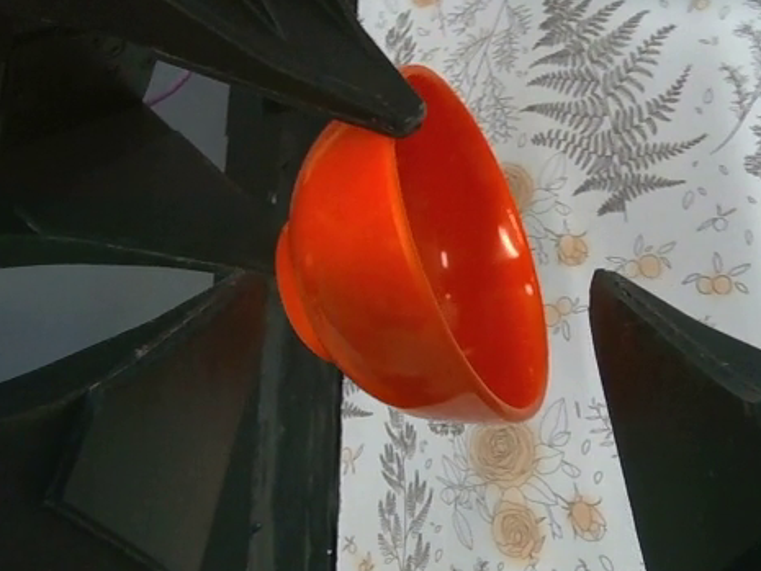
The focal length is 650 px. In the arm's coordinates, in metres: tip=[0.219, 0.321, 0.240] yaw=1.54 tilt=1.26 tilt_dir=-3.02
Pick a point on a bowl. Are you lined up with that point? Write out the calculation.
Bowl: at (406, 270)
Going straight down, the gripper lands at: (425, 286)
Error right in the picture ~ -0.001 m
Error up in the picture ~ 0.002 m
Picture right, in the arm's axes = (cos(yaw), sin(yaw)) = (cos(1.54), sin(1.54)) = (0.031, 1.000)
Picture up, in the arm's axes = (-sin(yaw), cos(yaw)) = (-1.000, 0.031)
Move = error right * picture right + error up * picture up = -0.001 * (0.031, 1.000) + 0.002 * (-1.000, 0.031) = (-0.002, -0.001) m
Goal = tip + move = (0.219, 0.321) + (-0.002, -0.001) = (0.217, 0.320) m
Distance to move = sqrt((-0.002)**2 + (-0.001)**2) = 0.002 m
Lined up (within 0.02 m)? 0.002 < 0.02, so yes
